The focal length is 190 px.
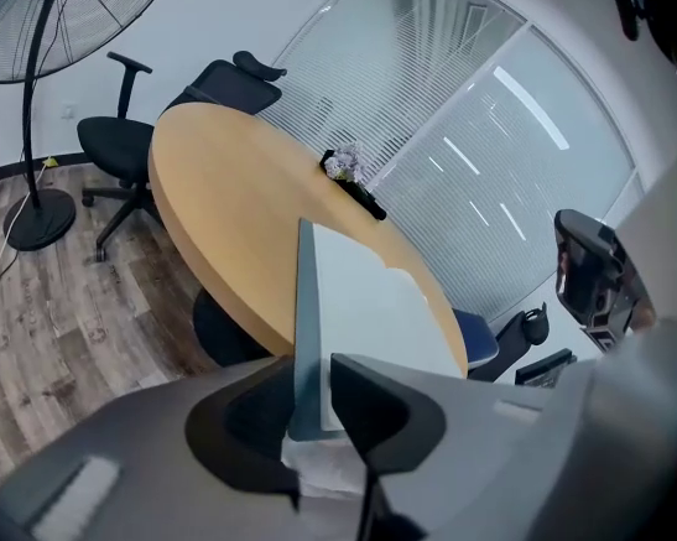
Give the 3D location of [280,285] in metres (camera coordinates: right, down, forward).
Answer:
(-0.040, 0.011, 0.125)

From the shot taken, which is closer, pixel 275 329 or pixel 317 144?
pixel 275 329

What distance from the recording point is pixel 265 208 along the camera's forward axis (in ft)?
0.58

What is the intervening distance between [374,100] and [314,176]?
82.3cm

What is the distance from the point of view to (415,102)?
747 millimetres

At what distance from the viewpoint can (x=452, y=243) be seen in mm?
958

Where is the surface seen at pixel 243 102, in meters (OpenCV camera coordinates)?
(-0.466, -0.883, 0.674)

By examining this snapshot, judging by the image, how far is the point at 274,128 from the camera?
0.57 meters

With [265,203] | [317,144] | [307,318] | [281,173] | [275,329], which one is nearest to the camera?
[275,329]

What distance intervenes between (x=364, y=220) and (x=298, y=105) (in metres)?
1.04

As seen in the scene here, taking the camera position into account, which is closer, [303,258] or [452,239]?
[303,258]

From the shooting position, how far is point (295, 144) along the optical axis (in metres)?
0.57

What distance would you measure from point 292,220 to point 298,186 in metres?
0.13

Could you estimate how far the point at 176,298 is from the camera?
0.65 m

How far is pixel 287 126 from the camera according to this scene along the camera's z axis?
97.3 centimetres

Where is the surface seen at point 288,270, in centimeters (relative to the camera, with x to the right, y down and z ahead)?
(-3.9, 0.0, 14.3)

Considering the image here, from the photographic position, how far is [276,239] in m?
0.16

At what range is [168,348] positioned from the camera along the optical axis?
52.1cm

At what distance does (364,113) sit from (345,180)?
0.64 metres

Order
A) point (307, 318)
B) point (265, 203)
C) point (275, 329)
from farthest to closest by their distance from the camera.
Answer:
point (265, 203) → point (307, 318) → point (275, 329)

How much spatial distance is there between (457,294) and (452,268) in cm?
16.7

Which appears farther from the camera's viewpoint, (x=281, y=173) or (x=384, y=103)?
(x=384, y=103)

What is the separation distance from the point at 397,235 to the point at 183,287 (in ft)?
3.33
